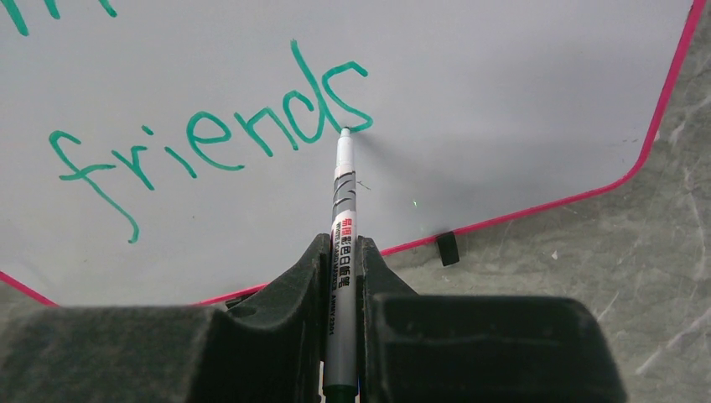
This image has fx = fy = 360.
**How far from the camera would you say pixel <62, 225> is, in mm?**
211 mm.

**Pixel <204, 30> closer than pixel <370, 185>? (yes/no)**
Yes.

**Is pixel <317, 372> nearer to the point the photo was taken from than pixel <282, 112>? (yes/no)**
Yes.

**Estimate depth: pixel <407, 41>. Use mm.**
165 mm.

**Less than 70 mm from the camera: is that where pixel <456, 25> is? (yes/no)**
No.

